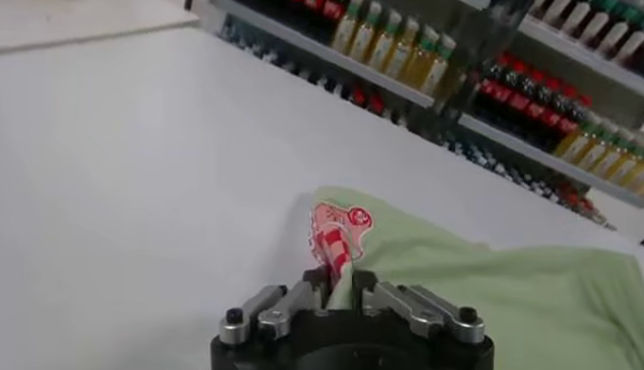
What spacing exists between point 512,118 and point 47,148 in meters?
1.476

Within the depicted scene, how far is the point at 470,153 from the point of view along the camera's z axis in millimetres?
1496

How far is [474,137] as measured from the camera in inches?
63.67

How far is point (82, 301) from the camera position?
15.1 cm

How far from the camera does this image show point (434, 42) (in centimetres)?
127.9

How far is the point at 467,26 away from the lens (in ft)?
4.254

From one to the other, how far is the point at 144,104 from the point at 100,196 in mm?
129

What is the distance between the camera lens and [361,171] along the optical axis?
0.376 metres

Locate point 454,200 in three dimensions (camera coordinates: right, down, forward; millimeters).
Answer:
(155, 18, 416)

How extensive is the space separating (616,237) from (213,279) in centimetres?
66.2

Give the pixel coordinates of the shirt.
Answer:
(489,299)

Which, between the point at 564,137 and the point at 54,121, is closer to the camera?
the point at 54,121

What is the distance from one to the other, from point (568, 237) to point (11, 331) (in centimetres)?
56.8

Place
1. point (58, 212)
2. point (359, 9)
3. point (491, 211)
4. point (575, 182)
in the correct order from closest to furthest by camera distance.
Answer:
point (58, 212) → point (491, 211) → point (359, 9) → point (575, 182)

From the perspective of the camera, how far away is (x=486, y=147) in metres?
1.621

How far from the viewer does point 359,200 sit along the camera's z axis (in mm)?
306

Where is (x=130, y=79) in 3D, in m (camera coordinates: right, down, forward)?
(-0.179, -0.098, 0.328)

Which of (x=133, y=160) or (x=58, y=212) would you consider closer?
(x=58, y=212)
